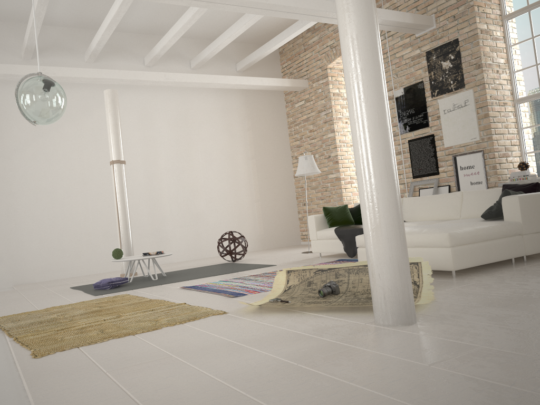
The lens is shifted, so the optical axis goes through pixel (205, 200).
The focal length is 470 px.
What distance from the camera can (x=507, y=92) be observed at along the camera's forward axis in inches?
282

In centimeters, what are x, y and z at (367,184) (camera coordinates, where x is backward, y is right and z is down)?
(-283, 98, -9)

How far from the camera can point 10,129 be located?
847 cm

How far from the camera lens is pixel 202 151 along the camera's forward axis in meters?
10.1

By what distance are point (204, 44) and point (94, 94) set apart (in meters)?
2.82

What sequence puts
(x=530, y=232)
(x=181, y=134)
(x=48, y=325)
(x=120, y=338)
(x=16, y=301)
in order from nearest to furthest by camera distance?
(x=120, y=338)
(x=48, y=325)
(x=530, y=232)
(x=16, y=301)
(x=181, y=134)

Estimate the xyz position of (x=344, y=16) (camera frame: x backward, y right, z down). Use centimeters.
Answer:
(-290, 86, -113)

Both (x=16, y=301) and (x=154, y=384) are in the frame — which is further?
(x=16, y=301)

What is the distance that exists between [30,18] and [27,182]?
2.81 meters

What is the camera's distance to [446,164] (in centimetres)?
759

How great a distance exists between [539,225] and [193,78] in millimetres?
6303

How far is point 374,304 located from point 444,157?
5701 millimetres

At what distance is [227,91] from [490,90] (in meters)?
5.25

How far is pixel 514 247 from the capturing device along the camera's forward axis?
4.52m

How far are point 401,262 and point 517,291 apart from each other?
4.12 feet

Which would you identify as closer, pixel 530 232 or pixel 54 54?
pixel 530 232

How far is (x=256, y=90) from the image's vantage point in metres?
10.9

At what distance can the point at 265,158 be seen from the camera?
1086cm

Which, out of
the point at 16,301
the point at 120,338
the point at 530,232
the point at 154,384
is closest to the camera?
the point at 154,384

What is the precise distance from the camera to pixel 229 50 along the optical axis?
1069 centimetres

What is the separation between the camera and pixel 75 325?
3792 mm

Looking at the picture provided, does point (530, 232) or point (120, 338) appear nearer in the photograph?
point (120, 338)

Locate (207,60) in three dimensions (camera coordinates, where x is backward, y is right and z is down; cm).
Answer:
(-983, 5, -291)
